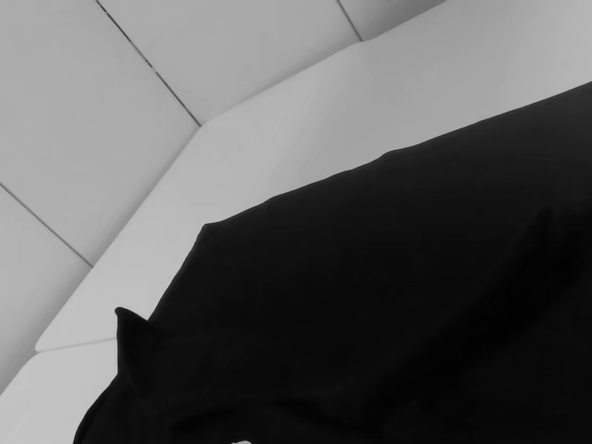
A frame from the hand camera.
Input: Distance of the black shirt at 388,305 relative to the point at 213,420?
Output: 16.5 cm
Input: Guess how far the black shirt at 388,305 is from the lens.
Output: 42.3 cm
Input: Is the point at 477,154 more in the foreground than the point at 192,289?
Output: yep
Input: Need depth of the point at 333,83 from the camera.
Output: 89.0 cm
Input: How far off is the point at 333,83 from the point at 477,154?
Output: 44.3 cm
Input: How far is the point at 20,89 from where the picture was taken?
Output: 91.5 cm
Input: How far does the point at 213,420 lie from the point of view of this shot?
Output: 44.5 cm
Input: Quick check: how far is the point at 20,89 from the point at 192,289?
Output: 52.2 cm
